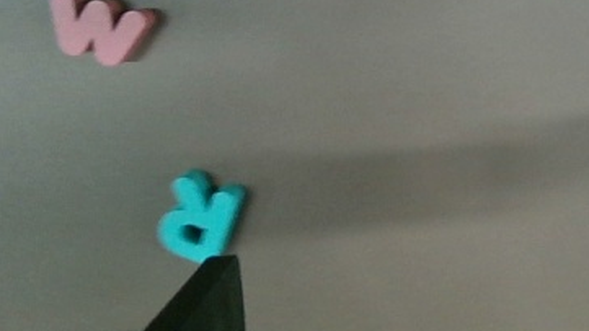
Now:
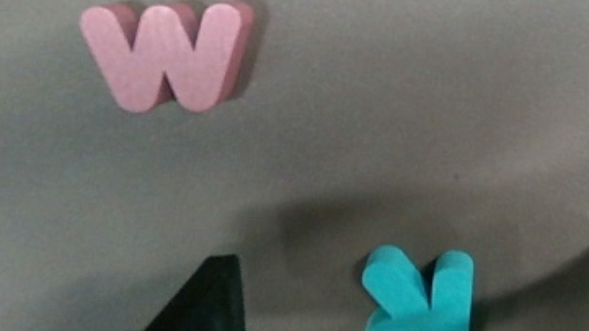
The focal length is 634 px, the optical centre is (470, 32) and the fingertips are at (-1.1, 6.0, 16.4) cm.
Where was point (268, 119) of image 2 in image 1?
[147, 80]
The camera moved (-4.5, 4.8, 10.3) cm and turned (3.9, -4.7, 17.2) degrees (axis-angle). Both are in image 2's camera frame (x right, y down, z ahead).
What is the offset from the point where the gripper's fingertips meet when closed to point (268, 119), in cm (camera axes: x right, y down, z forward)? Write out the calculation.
In image 1: (147, 80)
Lens distortion: small
Corrected for the turn = (147, 80) rotated by (-3.9, 4.7, -17.2) degrees = (240, 204)
Shift in y = 204 - 119 = 85 px
Pixels from centre = 204 - 32 = 172 px
Depth = (focal length · move down - pixels from centre · move ahead) / shift = (634 · 4.8 - 172 · 10.3) / 85 = (3043.2 - 1771.6) / 85 = 1271.6 / 85 = 15.0 cm
Right of the camera = (x - centre x) · depth / focal length = (268 - 470) · 15.0 / 634 = -4.8 cm
Down from the camera = (y - centre y) · depth / focal length = (119 - 32) · 15.0 / 634 = 2.1 cm
From the fingertips = (right, down, depth) - fingertips = (-4.8, 2.1, 15.0) - (-1.1, 6.0, 16.4) = (-3.7, -3.9, -1.4) cm
Would closing now pinch that exact spot? no
